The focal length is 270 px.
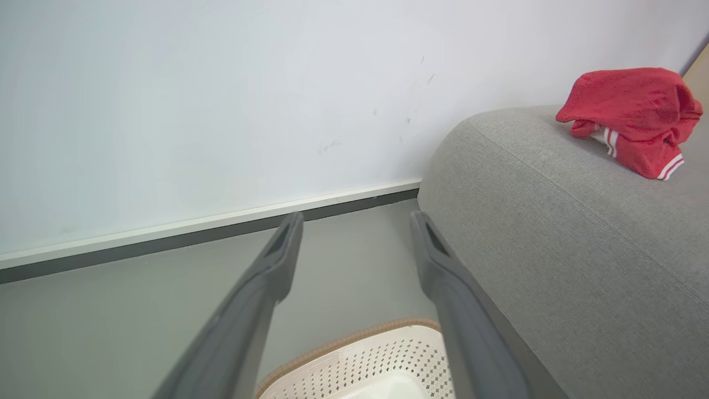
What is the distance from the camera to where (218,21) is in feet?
1.20

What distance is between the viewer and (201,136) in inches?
18.02

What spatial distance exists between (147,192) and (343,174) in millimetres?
392

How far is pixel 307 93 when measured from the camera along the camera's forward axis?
0.48m

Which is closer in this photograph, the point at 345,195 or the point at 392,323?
the point at 392,323

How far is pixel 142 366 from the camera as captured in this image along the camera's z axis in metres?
0.41

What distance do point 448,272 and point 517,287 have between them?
0.41 metres

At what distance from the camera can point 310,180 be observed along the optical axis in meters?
0.61

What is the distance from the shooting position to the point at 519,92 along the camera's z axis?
690 millimetres

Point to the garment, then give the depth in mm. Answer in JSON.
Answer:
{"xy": [631, 117], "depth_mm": 339}

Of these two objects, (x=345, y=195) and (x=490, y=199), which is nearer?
(x=490, y=199)

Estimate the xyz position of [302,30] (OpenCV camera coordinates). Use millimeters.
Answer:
(-84, -284, 416)

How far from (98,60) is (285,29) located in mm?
260

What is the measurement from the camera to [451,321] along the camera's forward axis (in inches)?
2.84

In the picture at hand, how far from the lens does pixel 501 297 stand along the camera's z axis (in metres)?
0.44

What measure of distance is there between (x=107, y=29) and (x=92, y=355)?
1.616ft

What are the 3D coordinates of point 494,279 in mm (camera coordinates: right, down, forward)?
(235, 116, 449)

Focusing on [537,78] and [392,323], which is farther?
[537,78]
